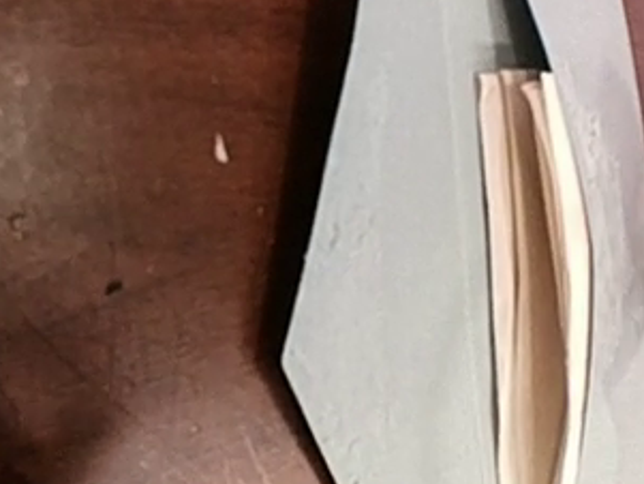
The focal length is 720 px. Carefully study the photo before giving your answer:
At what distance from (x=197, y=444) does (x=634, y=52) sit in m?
0.20

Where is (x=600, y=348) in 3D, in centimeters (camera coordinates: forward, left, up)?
(20.8, -8.5, -3.3)

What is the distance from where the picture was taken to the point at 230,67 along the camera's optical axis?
0.13 metres

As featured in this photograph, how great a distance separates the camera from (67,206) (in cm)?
10.6

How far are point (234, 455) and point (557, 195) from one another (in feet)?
0.31

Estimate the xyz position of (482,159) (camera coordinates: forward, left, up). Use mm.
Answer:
(170, -39, 19)

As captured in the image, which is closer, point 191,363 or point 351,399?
point 191,363

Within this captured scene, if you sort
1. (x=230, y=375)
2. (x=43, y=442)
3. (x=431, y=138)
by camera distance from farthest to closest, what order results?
(x=431, y=138) → (x=230, y=375) → (x=43, y=442)

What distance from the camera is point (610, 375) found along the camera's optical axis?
8.74 inches

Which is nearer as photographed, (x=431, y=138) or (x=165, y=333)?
(x=165, y=333)

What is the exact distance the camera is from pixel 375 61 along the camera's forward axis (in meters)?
0.14

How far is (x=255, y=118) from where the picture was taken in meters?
0.13

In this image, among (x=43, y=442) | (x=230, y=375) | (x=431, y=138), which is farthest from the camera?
(x=431, y=138)

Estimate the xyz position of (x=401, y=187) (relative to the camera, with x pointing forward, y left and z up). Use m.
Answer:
(0.150, -0.017, 0.011)

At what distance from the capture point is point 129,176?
0.11 m

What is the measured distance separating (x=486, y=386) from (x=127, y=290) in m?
0.10

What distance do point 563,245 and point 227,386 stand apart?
89mm

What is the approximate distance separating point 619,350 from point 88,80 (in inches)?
7.45

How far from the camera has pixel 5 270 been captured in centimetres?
10.0

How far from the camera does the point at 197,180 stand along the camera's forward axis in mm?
122

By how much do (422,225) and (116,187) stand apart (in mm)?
70

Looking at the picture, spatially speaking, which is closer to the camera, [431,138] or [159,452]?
[159,452]

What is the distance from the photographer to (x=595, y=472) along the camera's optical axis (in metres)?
0.22
